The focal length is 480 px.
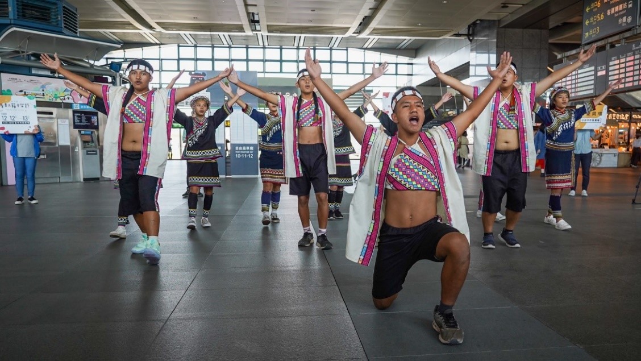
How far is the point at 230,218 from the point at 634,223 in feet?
19.0

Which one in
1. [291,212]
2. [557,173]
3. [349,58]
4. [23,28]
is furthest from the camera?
[349,58]

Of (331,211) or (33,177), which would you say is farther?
(33,177)

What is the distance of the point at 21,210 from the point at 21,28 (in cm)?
580

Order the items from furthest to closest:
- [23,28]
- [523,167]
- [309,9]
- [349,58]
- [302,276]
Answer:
1. [349,58]
2. [309,9]
3. [23,28]
4. [523,167]
5. [302,276]

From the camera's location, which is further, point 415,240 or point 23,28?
point 23,28

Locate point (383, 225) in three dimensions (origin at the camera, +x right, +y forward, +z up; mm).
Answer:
(413, 3104, -296)

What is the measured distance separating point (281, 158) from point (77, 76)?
120 inches

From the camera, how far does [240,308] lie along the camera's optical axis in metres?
3.21

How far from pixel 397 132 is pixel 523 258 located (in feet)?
7.59

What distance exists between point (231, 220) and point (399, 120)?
4.64 m

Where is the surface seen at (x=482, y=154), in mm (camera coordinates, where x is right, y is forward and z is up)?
(1691, 4980, 273)

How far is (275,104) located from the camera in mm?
5391

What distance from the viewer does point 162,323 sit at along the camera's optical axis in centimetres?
294

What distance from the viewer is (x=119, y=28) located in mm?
22297

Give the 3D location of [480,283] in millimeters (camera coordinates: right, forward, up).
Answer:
(1268, 3773, -815)

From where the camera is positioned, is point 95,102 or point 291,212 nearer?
point 95,102

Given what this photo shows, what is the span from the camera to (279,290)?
364 cm

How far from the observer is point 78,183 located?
1462cm

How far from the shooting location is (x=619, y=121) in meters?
24.0

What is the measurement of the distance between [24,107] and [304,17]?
41.9ft

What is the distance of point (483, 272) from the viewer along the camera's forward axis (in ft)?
13.5

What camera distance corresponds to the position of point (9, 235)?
604 cm
